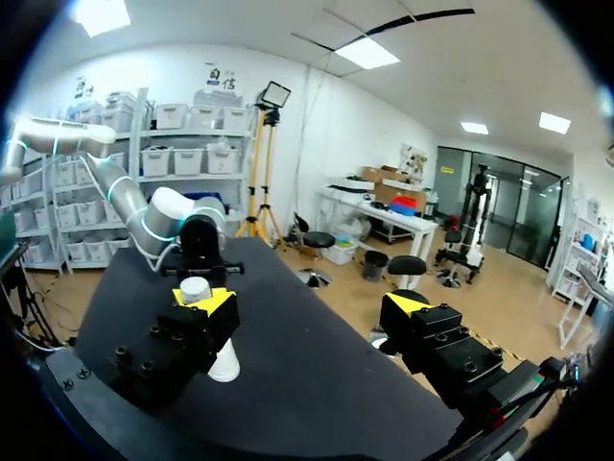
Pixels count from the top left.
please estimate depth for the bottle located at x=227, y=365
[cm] 24.4 cm.
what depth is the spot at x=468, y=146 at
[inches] Roughly 142.4 in from the viewpoint.
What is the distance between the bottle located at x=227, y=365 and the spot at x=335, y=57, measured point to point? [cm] Just about 288.3 cm.
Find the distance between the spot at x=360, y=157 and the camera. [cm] About 308.5 cm.
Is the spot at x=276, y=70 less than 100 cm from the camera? nope
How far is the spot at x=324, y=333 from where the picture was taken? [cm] Roughly 40.7 cm from the viewpoint.
